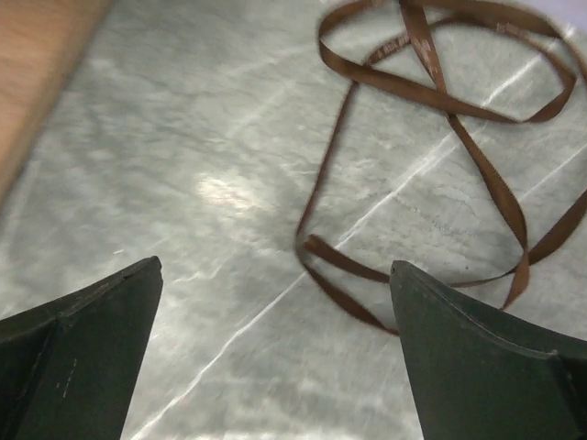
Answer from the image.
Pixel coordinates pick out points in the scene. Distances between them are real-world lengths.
The straight-line distance between the point at (151, 255) and the point at (23, 305) is 3 inches.
The range from the camera to the point at (151, 255) is 8 inches.
The camera sees the point at (23, 305) at a depth of 9 inches.
The estimated depth of the point at (292, 385) from the camera is 8 inches.
